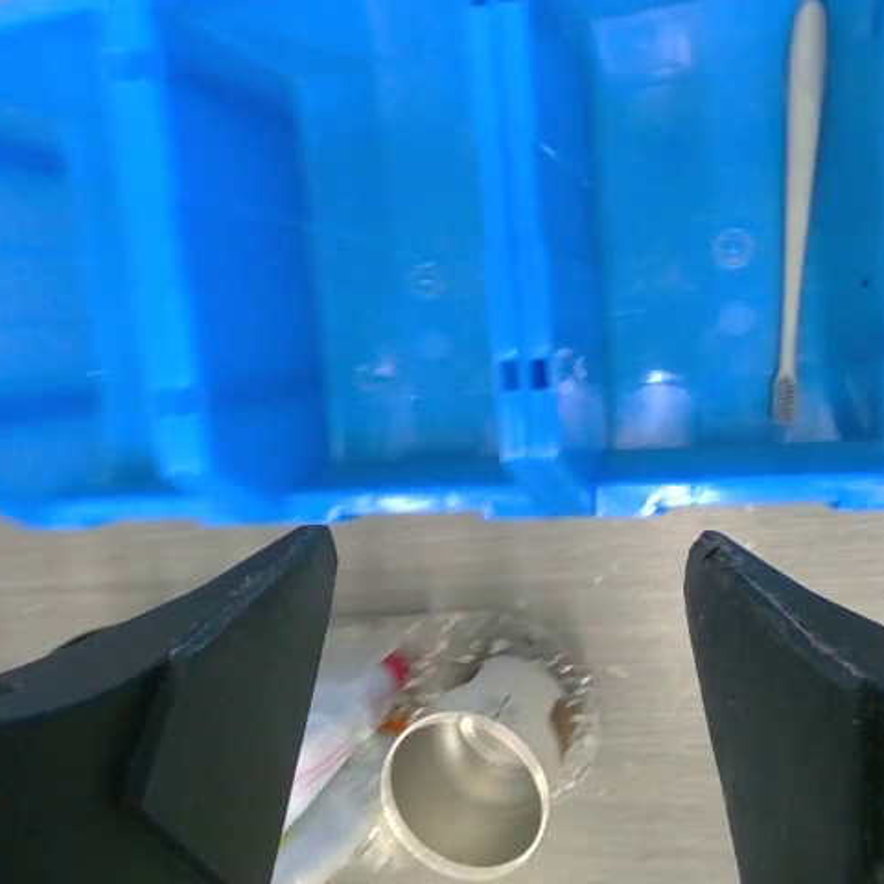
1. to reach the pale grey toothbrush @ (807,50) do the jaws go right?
yes
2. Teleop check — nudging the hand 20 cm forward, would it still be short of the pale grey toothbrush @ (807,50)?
yes
